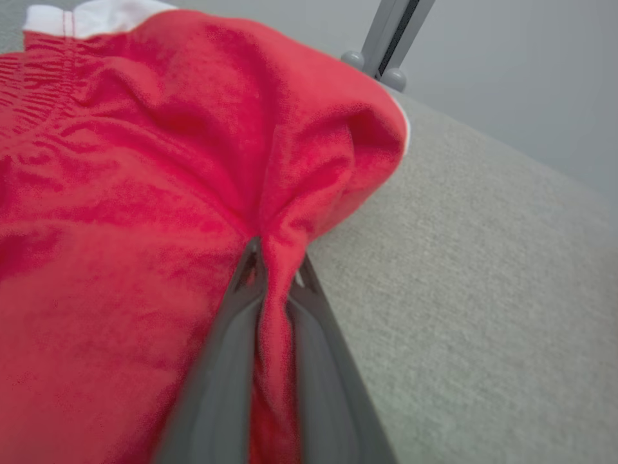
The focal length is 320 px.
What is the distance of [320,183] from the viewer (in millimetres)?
98

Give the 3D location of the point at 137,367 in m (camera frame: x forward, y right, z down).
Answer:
(0.082, -0.047, 0.038)

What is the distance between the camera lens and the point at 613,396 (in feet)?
0.443

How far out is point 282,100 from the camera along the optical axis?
0.090 metres

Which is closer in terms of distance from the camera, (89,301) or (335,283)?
(89,301)

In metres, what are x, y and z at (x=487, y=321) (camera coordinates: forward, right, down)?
(0.136, 0.073, 0.037)

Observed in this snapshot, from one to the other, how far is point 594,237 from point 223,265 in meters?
0.219

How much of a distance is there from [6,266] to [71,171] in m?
0.036

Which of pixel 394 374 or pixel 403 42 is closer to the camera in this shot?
pixel 394 374

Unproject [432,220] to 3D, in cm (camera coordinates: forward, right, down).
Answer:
(15.8, 6.0, -0.6)

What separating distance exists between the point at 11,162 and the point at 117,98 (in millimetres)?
42

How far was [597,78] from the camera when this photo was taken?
399 mm

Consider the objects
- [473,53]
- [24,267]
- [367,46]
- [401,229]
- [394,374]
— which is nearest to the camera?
[24,267]

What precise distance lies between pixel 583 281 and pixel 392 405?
0.133 meters

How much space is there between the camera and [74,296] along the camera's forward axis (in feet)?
0.280

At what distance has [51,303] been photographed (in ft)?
0.272

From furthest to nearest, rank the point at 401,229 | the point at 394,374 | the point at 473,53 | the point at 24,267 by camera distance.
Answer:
the point at 473,53, the point at 401,229, the point at 394,374, the point at 24,267

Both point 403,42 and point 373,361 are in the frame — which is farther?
point 403,42

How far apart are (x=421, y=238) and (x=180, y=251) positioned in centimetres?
10.6

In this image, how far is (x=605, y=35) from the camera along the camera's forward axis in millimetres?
367

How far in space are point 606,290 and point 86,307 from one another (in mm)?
236

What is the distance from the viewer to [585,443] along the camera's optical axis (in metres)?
0.120

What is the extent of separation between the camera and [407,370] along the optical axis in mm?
114
